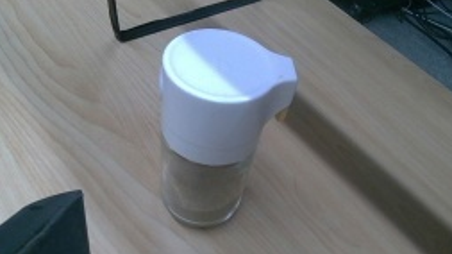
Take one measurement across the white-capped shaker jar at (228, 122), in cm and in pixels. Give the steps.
True span ≈ 13.5 cm
Edges: (228, 31), (228, 219)
Span in pixels = 219 - 31 = 188 px
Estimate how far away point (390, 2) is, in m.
1.928
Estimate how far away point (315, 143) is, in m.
0.373
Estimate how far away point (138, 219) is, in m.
0.295
